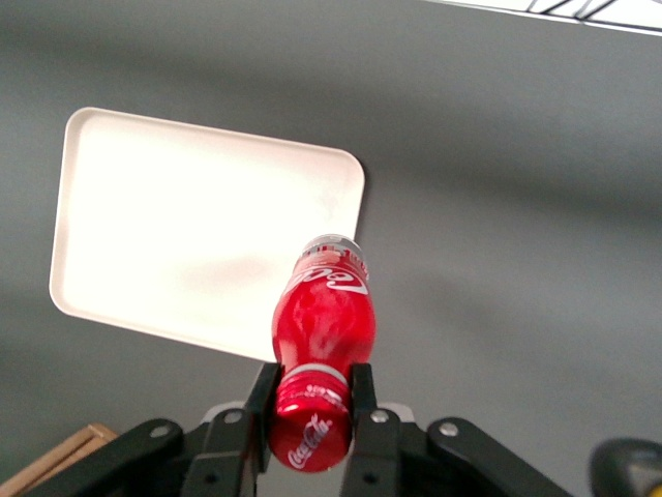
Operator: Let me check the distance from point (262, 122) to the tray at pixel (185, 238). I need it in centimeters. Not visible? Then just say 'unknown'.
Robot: 17.4 centimeters
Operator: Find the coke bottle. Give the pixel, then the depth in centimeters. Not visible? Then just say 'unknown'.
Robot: (322, 325), 17.1 centimeters
